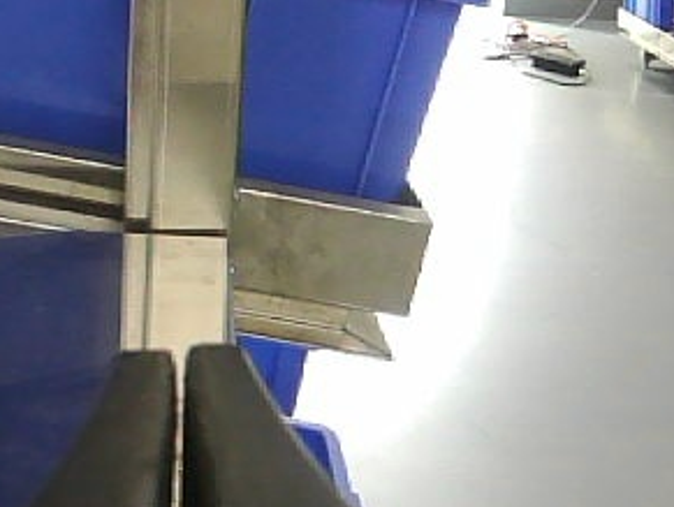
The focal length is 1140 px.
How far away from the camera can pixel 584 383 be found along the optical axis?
2.39 metres

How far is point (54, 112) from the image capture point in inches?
28.27

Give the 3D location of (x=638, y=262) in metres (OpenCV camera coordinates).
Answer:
(0.726, 0.016, 2.952)

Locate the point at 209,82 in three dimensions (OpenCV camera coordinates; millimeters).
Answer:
(-70, -95, 624)

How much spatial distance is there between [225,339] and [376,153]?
0.826ft

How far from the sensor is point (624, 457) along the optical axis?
7.095 ft

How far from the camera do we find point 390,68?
73.0 cm

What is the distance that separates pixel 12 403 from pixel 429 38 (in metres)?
0.38

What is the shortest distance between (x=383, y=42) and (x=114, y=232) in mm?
209

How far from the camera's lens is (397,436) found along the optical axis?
2137 millimetres

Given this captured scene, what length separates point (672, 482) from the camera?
2113 mm

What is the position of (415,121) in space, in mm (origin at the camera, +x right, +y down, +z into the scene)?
(50, -85, 744)

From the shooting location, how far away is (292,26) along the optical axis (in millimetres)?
710

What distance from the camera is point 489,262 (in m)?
2.88

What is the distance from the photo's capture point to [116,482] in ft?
0.30
